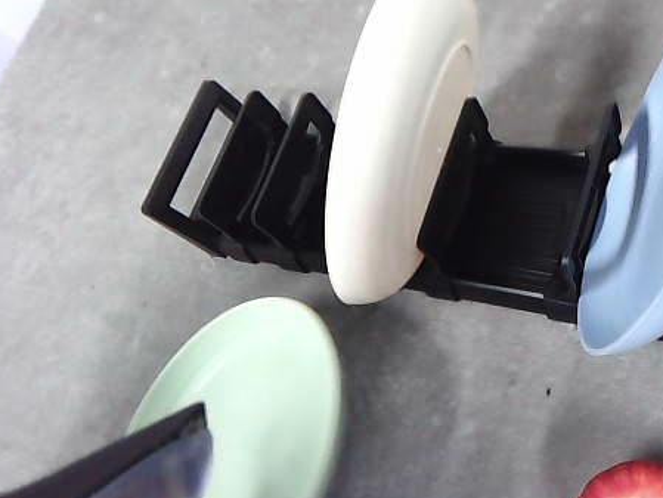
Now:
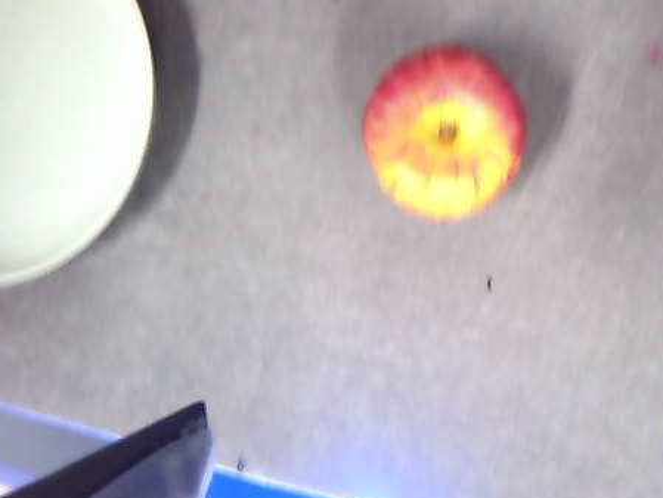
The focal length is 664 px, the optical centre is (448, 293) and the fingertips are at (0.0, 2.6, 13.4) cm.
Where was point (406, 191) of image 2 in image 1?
out of view
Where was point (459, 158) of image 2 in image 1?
out of view
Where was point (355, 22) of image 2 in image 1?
[563, 418]
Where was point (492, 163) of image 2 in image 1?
out of view
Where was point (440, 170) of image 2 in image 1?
out of view
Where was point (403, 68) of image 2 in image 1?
[609, 479]
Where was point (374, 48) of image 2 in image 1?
[581, 451]
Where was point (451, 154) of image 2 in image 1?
out of view
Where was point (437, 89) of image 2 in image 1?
out of view
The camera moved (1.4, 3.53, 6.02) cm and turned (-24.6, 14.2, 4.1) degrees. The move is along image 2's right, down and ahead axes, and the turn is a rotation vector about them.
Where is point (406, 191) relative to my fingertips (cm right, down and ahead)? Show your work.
In image 1: out of view, so can't triangulate
Depth by eye ≈ 27.4 cm
Right of the camera = (x − centre x) × depth / focal length = (406 − 448) × 27.4 / 664 = -1.7 cm
Down from the camera = (y − centre y) × depth / focal length = (191 − 293) × 27.4 / 664 = -4.2 cm
From the fingertips = (right, down, depth) − fingertips = (-1.7, -4.2, 27.4) − (0.0, 2.6, 13.4) = (-1.7, -6.8, 14.0) cm
Would the fingertips close on that exact spot? no
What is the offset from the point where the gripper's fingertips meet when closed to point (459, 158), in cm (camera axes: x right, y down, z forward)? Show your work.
In image 1: out of view, so can't triangulate
Depth by eye ≈ 27.0 cm
Right of the camera = (x − centre x) × depth / focal length = (459 − 448) × 27.0 / 664 = 0.4 cm
Down from the camera = (y − centre y) × depth / focal length = (158 − 293) × 27.0 / 664 = -5.5 cm
From the fingertips = (right, down, depth) − fingertips = (0.4, -5.5, 27.0) − (0.0, 2.6, 13.4) = (0.4, -8.1, 13.6) cm
Would the fingertips close on that exact spot? no
